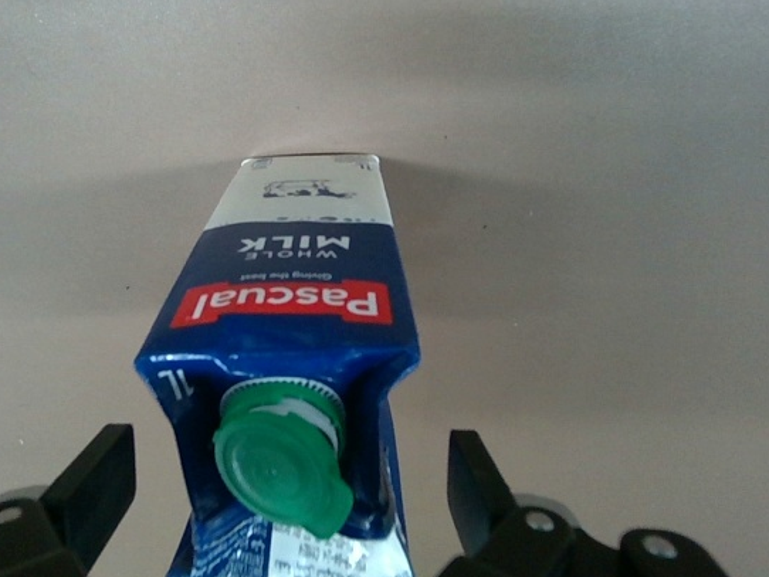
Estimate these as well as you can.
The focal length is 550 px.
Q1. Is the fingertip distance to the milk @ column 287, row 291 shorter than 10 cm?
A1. yes

